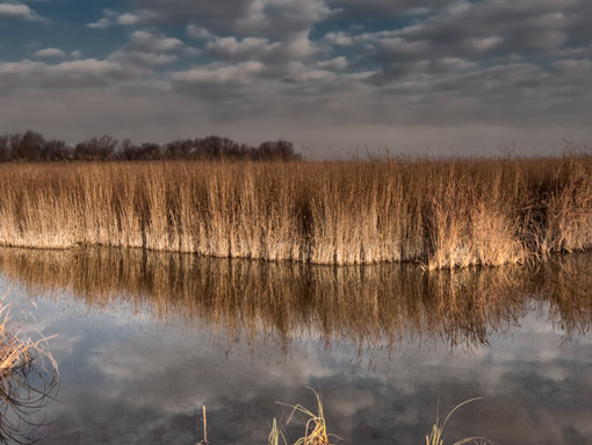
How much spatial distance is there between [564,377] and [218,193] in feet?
26.9

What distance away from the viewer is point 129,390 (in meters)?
5.04

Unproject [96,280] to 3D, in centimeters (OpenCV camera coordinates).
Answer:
(-292, 86, 977)

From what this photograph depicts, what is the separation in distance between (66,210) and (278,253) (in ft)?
17.6

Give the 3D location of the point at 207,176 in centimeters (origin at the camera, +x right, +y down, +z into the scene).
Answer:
(-178, -96, 1323)

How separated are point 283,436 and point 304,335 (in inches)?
93.1

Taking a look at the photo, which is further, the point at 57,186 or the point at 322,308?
the point at 57,186

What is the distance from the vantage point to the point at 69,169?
1874 centimetres

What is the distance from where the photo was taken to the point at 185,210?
40.4ft

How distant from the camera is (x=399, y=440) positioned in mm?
3954

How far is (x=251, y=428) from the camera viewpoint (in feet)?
13.9

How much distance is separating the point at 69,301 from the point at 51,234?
6011 mm

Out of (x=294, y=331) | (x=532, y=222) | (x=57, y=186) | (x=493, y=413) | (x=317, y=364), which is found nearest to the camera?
(x=493, y=413)

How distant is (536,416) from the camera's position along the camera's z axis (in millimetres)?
4206

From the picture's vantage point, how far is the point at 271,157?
19705 millimetres

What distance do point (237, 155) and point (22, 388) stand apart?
18.5 m

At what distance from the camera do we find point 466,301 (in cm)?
757

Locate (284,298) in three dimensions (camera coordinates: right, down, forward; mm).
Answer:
(-118, 962, 8199)

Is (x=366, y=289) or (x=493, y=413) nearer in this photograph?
(x=493, y=413)

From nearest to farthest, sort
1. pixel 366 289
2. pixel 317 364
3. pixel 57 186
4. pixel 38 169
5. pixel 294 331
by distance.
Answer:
pixel 317 364, pixel 294 331, pixel 366 289, pixel 57 186, pixel 38 169

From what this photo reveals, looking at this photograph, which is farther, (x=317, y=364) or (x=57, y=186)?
(x=57, y=186)

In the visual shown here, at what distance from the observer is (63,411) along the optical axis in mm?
4681

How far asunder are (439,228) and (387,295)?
2.04 m
